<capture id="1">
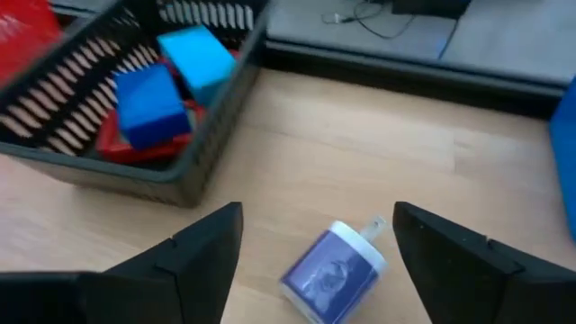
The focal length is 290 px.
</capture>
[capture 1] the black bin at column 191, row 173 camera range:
12 centimetres
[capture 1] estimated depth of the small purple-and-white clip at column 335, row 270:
11 centimetres
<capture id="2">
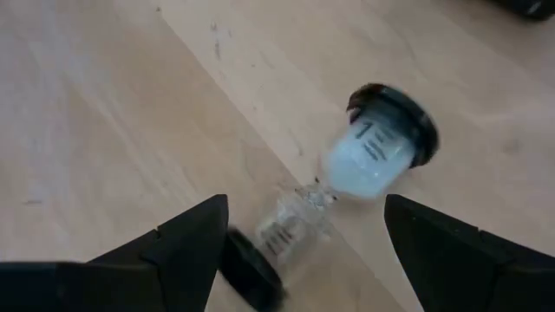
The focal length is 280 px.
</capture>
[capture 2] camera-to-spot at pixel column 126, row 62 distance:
19 centimetres
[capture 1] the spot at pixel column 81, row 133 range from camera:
18 centimetres
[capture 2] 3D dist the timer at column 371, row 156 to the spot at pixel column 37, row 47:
25 centimetres
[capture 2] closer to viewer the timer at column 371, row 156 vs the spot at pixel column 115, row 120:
the timer at column 371, row 156
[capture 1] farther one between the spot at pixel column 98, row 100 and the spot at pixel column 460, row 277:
the spot at pixel column 98, row 100
